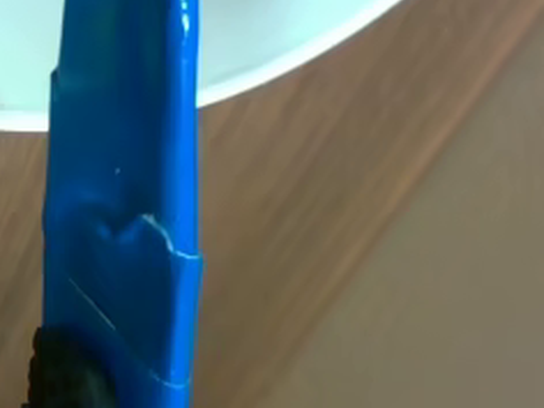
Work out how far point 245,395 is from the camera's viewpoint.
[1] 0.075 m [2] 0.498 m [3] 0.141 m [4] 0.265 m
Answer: 2
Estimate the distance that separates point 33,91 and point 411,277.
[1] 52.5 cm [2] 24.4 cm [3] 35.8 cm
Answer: 3
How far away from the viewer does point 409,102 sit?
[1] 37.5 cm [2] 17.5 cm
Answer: 1
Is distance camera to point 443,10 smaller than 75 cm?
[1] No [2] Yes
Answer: 2
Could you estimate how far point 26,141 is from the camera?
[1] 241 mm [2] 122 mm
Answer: 1
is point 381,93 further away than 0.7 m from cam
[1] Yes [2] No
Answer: 2
